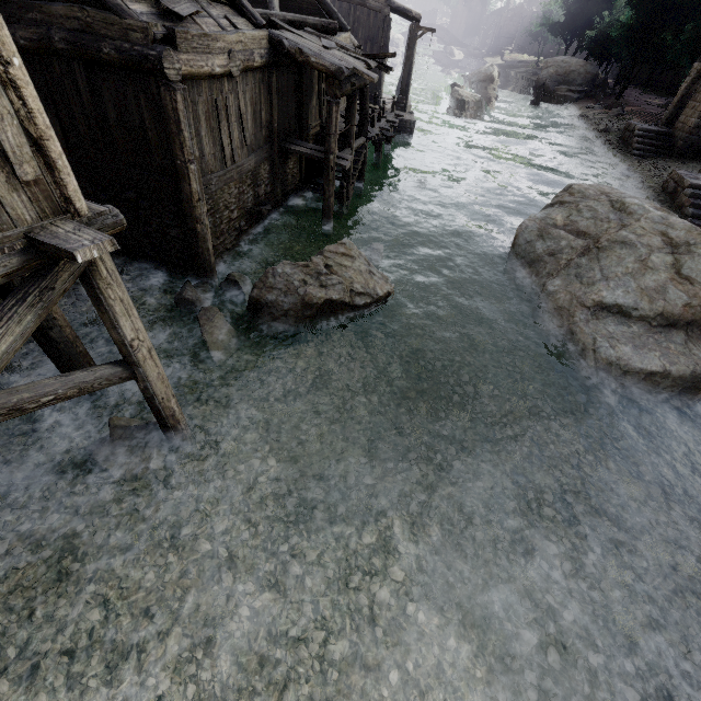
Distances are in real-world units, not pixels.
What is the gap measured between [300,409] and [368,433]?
164 centimetres

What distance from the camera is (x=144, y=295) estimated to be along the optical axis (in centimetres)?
959

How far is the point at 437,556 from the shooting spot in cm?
619

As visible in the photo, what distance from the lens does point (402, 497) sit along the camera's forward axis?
271 inches

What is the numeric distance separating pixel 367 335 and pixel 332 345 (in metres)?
1.15

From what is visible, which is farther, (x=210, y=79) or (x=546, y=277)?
(x=546, y=277)

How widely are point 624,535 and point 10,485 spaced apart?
1121cm

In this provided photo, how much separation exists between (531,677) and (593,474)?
13.9 ft

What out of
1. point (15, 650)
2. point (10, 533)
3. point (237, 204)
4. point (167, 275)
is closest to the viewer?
point (15, 650)

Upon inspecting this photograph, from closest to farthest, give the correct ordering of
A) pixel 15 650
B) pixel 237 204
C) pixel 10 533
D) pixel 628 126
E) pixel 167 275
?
pixel 15 650
pixel 10 533
pixel 167 275
pixel 237 204
pixel 628 126

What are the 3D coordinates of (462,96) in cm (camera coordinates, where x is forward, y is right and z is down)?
(3428, 1098, -2480)

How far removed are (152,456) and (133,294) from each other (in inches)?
201

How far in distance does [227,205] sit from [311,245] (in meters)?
3.49

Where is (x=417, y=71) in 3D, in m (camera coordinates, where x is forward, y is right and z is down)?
(57.41, 11.03, -45.66)

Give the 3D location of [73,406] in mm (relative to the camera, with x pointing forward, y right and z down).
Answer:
(7137, -5631, 1149)

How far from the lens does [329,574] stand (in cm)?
577

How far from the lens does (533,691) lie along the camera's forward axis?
5020 millimetres

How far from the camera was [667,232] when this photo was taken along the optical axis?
32.5ft

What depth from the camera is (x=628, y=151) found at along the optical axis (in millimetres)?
26281

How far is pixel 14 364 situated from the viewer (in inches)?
295

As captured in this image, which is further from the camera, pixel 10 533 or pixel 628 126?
pixel 628 126

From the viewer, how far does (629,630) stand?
5660mm

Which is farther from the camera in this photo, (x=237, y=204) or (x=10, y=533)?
(x=237, y=204)
